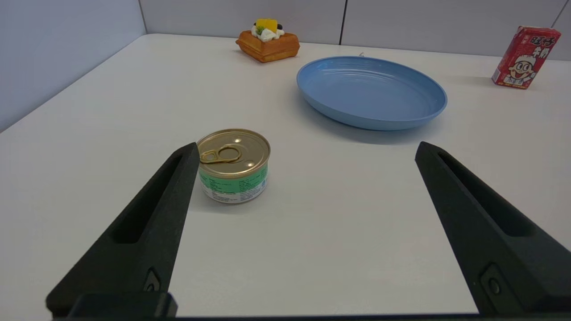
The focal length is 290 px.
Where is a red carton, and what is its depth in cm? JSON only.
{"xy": [534, 40], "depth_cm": 43.2}
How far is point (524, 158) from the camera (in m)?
0.321
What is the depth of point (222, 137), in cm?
26.7
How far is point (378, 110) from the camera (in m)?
0.381
